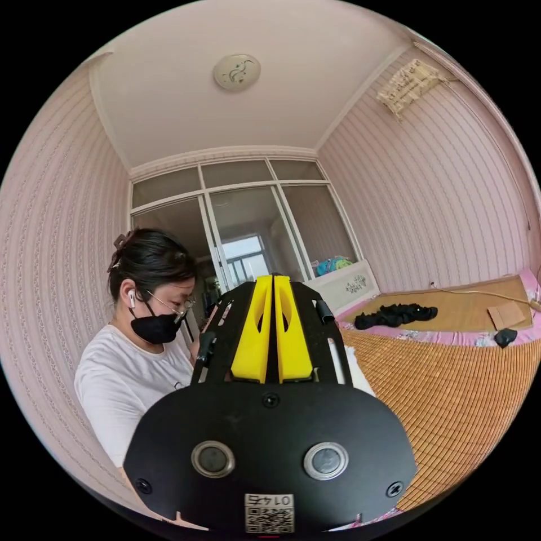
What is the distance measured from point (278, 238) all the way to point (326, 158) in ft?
5.290

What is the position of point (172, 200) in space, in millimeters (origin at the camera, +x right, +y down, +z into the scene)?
(-1042, -793, 1371)

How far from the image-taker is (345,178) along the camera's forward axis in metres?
1.891

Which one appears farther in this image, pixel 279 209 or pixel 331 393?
pixel 279 209

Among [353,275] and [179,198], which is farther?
[353,275]

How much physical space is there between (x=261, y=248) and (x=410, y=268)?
1.854m

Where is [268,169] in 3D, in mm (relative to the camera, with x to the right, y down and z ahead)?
(-28, -1395, 1809)

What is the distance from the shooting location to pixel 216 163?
1548mm

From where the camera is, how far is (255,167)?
1.746 metres

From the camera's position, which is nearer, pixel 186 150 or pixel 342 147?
pixel 186 150

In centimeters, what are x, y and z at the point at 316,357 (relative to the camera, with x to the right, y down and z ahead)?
(2.0, 3.5, 6.2)

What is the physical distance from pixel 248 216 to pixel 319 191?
1232mm

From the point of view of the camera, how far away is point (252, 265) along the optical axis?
1785 mm

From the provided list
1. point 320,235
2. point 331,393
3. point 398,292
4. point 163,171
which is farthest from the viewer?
point 320,235

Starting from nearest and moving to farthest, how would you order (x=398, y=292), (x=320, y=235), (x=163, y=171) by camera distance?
(x=163, y=171) → (x=398, y=292) → (x=320, y=235)

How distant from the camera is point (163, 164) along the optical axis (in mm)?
1263

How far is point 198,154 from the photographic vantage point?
1406mm

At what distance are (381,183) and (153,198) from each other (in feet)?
8.844

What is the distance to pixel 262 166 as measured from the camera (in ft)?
5.844

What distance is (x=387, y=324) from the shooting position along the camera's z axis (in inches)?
42.29

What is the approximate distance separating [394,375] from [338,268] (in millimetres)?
1583

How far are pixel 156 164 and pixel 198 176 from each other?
21.51 inches

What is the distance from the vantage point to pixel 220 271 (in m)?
1.568
